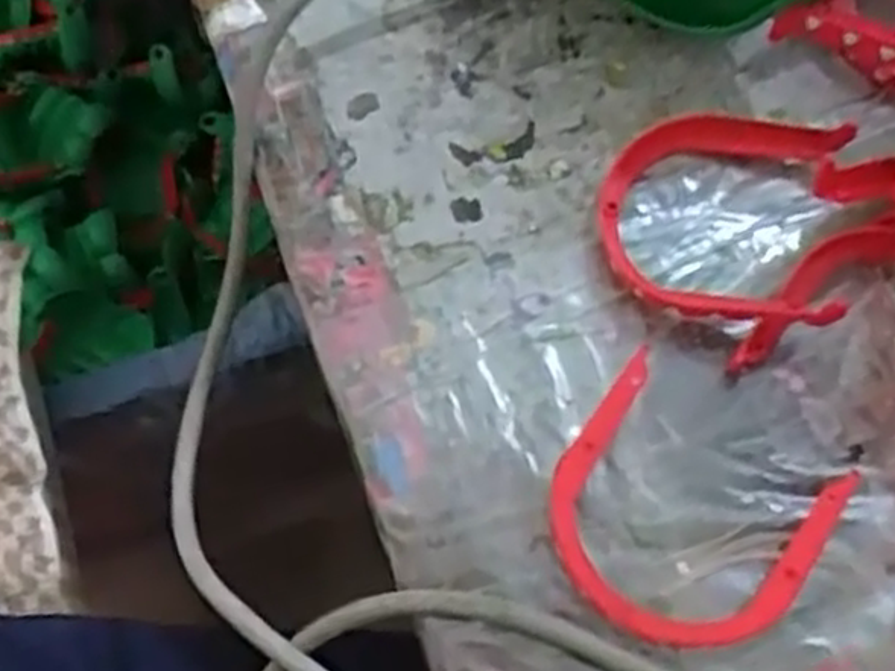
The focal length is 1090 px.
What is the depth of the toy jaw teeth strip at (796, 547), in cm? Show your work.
Edges: (564, 452), (799, 594)
True size ≈ 8.0 cm
Apparent size = √((799 − 564)² + (594 − 452)²) = 275 px
Depth = focal length × true size ÷ apparent size = 1090 × 8.0 ÷ 275 = 31.7 cm
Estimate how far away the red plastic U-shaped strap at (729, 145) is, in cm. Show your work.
Edges: (616, 279), (856, 129)
True size ≈ 9.1 cm
Apparent size = √((856 − 616)² + (279 − 129)²) = 283 px
Depth = focal length × true size ÷ apparent size = 1090 × 9.1 ÷ 283 = 35.0 cm
